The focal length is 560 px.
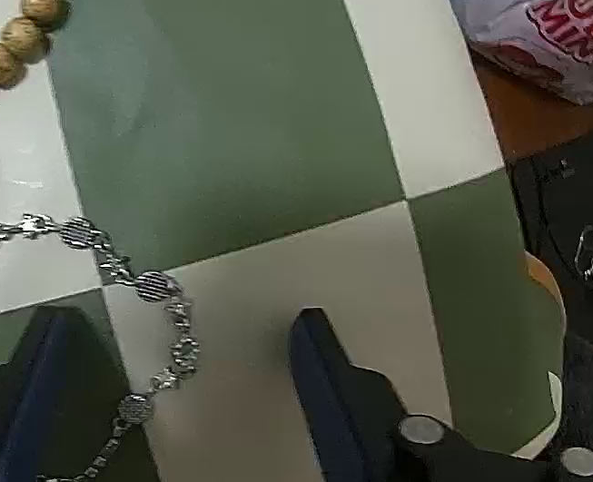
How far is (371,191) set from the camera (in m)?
0.134

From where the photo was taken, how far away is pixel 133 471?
12.5 centimetres

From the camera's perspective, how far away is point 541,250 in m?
0.619

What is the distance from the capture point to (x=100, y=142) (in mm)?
120

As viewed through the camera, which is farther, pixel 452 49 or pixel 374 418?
pixel 452 49

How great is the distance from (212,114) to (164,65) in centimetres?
1.6

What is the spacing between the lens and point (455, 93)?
0.139 metres

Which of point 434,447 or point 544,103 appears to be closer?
point 434,447

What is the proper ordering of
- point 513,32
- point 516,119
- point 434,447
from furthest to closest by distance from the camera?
point 516,119 > point 513,32 > point 434,447

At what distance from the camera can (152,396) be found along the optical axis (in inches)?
4.92

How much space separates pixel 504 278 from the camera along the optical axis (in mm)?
143

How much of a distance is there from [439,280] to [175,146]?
7.3cm

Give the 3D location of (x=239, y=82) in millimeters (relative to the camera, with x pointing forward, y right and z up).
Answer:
(126, -13, 37)

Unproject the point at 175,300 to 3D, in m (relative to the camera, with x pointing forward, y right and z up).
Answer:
(0.125, -0.027, -0.014)

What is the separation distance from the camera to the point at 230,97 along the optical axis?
0.414 ft

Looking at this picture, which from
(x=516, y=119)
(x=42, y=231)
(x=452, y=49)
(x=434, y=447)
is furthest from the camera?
(x=516, y=119)

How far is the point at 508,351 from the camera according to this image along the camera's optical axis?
144mm

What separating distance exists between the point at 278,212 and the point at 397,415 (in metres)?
0.057

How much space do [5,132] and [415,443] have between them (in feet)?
0.354

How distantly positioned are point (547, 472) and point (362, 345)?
62 mm

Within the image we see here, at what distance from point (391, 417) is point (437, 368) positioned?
5.4 cm

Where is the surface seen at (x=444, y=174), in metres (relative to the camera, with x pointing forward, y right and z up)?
(0.138, 0.038, 0.016)

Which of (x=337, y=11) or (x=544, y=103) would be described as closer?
(x=337, y=11)
